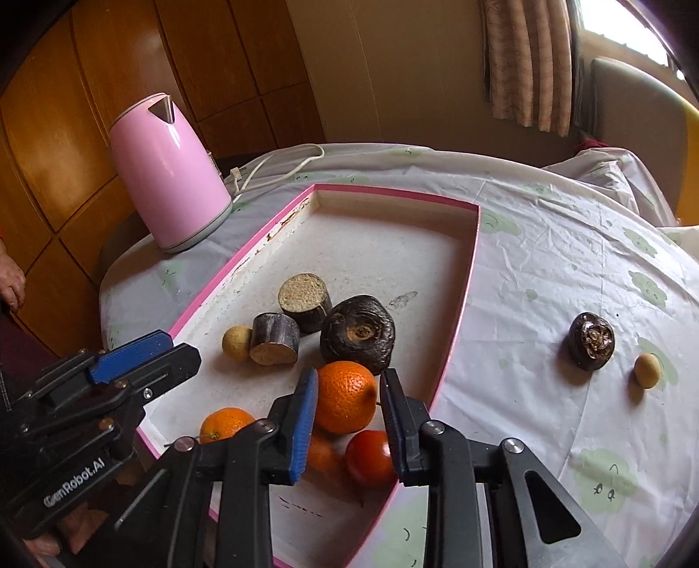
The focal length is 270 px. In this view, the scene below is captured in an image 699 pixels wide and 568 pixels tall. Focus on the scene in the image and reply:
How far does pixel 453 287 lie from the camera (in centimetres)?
19.8

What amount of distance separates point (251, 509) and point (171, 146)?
396 millimetres

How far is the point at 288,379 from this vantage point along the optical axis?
172mm

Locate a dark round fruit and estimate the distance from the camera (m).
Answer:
(357,333), 0.158 m

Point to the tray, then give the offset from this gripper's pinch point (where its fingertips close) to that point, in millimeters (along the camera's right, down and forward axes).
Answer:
(245, 253), offset (-95, -83, 103)

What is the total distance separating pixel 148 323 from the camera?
0.813 ft

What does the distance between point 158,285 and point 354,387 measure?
0.314 meters

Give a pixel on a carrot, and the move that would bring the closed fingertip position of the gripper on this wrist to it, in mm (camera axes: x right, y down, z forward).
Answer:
(321, 455), offset (-15, 43, -4)

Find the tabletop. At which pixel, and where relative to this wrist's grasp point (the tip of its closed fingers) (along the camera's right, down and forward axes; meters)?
(545,271), offset (0.178, -0.066, 0.064)

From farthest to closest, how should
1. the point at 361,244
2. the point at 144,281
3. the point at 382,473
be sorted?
the point at 144,281 → the point at 361,244 → the point at 382,473

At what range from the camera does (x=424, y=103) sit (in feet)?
3.155

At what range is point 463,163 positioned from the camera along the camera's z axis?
315 millimetres

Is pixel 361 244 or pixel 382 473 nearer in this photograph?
pixel 382 473

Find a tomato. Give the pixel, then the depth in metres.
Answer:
(370, 457), 0.112 metres

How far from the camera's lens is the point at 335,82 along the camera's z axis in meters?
1.143

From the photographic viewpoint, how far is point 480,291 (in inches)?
7.67

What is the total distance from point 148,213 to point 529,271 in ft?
1.562

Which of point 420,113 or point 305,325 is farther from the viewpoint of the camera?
point 420,113

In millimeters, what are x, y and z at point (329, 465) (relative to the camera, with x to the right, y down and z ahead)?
(-10, 85, 124)

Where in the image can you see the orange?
(345, 395)

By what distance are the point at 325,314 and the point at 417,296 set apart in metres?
0.071

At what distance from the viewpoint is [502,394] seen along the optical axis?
141mm

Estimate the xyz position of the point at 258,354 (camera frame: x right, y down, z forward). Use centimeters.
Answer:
(-5.8, 3.2, 16.6)
